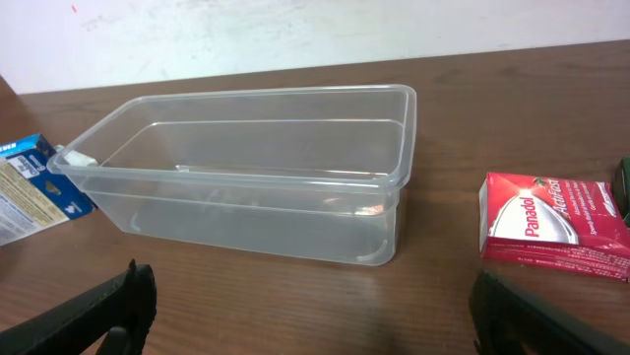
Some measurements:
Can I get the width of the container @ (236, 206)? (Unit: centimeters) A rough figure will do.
15 centimeters
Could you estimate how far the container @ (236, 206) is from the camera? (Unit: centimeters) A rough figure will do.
24 centimeters
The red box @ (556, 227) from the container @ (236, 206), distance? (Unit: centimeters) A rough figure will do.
22 centimeters
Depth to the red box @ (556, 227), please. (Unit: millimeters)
216 millimeters
